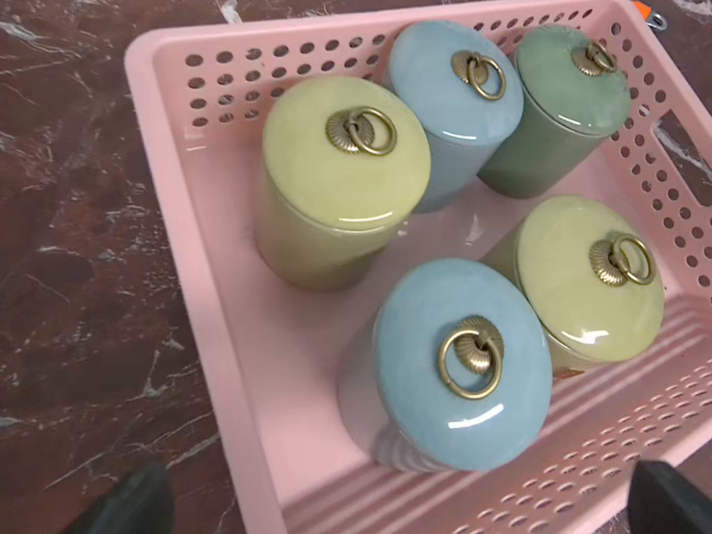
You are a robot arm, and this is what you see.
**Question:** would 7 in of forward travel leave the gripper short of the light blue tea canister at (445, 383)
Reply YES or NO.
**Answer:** NO.

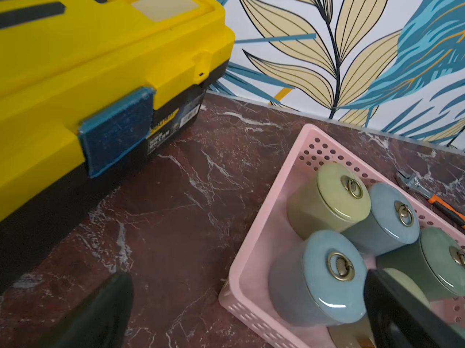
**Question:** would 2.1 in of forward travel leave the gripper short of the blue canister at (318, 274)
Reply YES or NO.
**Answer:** YES.

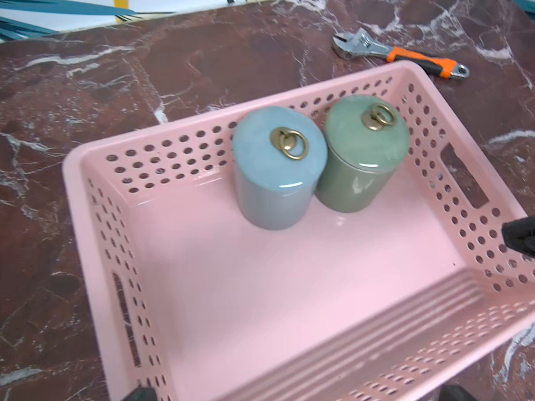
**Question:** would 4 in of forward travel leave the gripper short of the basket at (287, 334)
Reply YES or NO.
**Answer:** YES.

